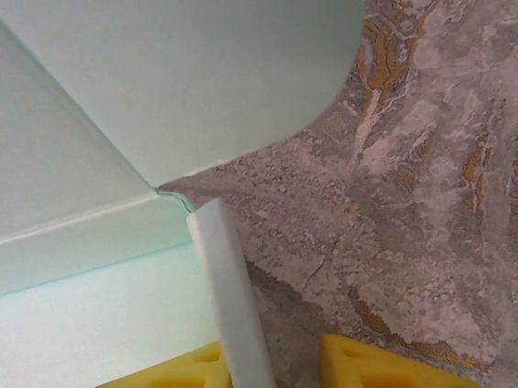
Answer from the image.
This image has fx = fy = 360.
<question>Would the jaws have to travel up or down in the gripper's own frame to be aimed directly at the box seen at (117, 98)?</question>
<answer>up</answer>
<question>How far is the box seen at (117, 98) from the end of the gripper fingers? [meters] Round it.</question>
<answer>0.09 m</answer>
